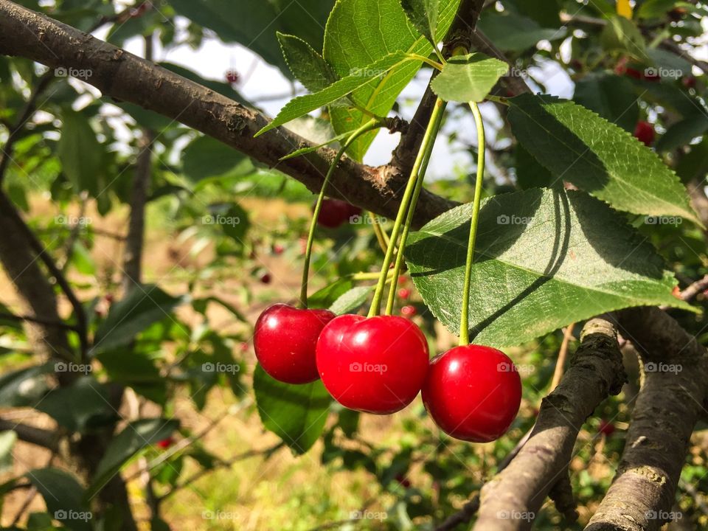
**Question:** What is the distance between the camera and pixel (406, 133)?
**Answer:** 20 cm

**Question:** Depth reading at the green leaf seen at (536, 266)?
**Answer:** 18 cm

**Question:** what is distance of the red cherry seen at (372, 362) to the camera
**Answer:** 17 cm

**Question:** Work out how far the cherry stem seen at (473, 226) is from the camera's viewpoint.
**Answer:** 17 cm

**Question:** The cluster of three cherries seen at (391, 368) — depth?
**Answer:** 17 cm

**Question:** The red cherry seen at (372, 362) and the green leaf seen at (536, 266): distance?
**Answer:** 4 cm

